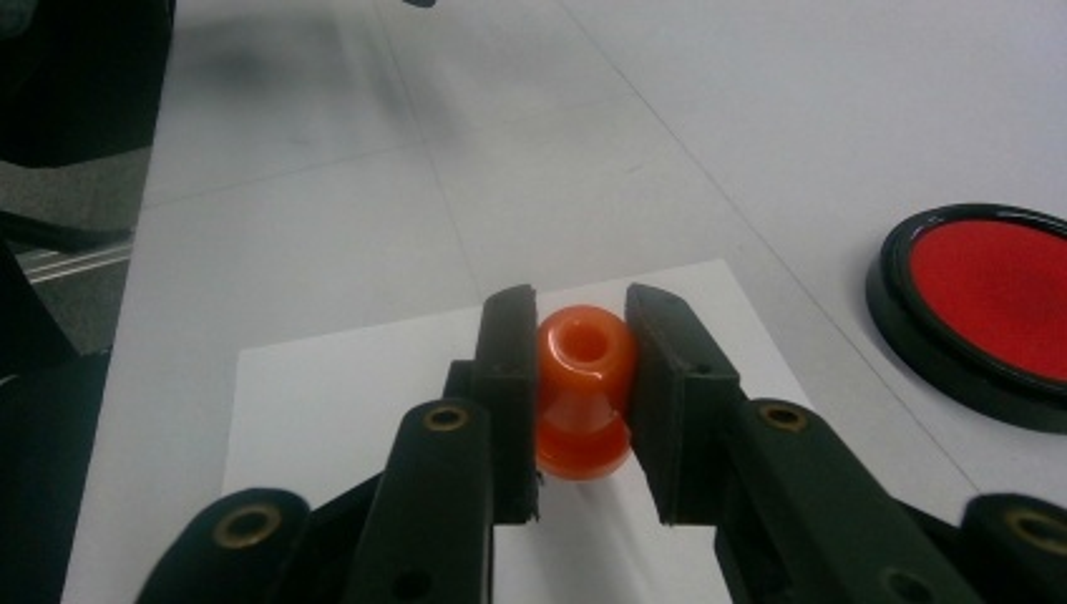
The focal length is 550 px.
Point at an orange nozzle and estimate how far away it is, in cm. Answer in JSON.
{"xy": [587, 348], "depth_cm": 9.5}
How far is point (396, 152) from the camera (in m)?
0.212
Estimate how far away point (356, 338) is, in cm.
15.8
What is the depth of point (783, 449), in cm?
6.3
